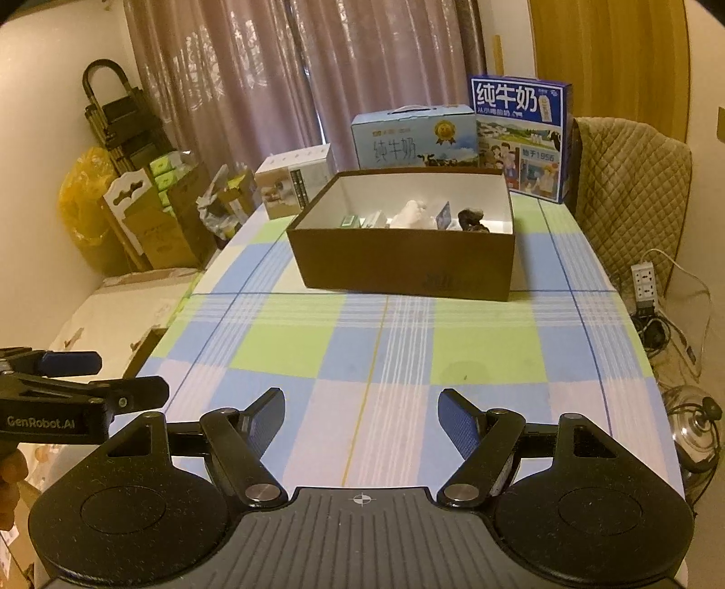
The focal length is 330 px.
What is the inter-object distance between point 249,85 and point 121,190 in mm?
819

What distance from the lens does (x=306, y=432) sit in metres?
0.380

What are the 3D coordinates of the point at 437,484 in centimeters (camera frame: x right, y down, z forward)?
(7.7, 17.4, 30.7)

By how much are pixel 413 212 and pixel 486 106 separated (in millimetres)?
334

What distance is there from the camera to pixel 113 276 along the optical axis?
1.414 m

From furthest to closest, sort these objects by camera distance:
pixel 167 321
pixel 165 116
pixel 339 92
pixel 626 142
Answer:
pixel 165 116 > pixel 339 92 > pixel 167 321 > pixel 626 142

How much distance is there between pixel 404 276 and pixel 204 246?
114.9 cm

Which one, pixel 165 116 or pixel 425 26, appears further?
pixel 165 116

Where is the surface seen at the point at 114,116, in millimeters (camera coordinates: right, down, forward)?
(-1340, -1064, 1226)

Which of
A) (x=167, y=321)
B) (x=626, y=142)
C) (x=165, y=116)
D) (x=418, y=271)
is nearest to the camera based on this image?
(x=418, y=271)

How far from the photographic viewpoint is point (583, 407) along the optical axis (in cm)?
32.6

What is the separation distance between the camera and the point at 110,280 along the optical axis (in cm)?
139.0

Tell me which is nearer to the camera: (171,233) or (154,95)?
(171,233)

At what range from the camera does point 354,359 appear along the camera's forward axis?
454 millimetres

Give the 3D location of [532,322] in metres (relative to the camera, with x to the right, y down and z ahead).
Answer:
(0.243, 0.014, 0.440)

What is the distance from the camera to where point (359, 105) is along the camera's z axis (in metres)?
1.413

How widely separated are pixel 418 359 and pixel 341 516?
1.283 feet

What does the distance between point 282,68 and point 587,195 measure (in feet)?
4.718

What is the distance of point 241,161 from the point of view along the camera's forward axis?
1.670m

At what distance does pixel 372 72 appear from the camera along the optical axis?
1301 millimetres

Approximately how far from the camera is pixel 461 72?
1.177 m

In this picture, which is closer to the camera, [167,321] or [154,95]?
[167,321]

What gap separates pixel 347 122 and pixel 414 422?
1563mm
